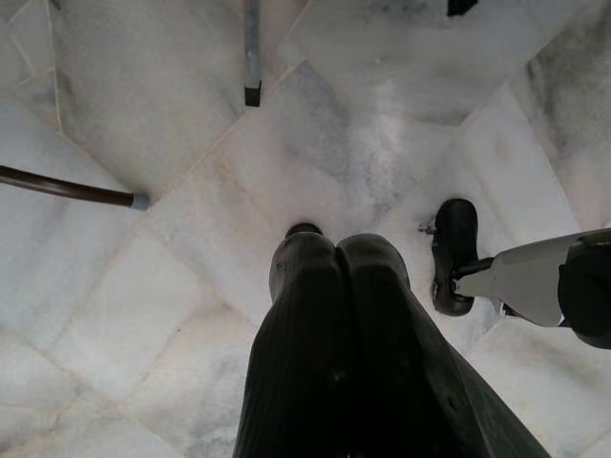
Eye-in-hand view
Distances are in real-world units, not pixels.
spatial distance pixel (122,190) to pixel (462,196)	54 cm
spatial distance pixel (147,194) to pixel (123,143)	8 cm
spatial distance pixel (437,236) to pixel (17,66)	68 cm
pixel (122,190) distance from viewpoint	60 cm
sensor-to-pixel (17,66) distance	57 cm
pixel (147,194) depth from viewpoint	60 cm
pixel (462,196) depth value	63 cm
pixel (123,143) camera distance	59 cm
